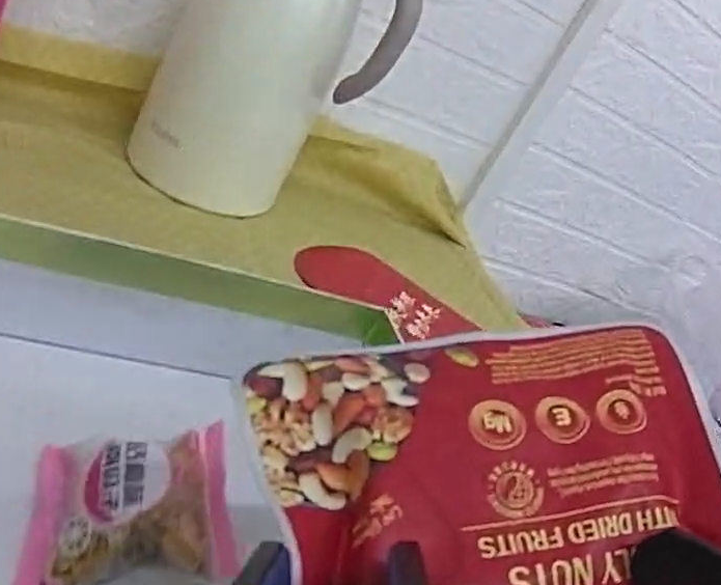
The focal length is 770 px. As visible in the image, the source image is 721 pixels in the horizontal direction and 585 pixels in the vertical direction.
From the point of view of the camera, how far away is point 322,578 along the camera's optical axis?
0.159m

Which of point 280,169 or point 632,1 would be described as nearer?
point 280,169

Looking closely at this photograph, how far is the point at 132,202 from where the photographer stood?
54.2 cm

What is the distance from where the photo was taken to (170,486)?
0.880 ft

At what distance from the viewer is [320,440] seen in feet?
0.614

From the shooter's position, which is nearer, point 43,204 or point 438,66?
point 43,204

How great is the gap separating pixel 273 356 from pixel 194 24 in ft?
0.891

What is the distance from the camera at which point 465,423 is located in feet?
0.631

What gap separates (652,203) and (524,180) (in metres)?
0.212

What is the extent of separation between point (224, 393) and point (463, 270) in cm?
36.1

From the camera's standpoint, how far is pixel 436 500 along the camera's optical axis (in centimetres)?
17.7

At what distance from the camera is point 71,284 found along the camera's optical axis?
1.162ft

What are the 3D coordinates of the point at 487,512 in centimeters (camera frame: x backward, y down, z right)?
(-17.6, 5.2, 3.0)

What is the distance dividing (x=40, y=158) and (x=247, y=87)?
16.1 cm

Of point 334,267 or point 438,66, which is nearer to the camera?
point 334,267

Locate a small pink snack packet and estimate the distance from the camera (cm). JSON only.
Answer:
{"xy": [130, 510], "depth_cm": 25.6}

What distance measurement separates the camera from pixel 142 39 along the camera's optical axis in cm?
60.2

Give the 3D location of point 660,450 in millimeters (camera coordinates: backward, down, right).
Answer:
(-187, 40, 78)
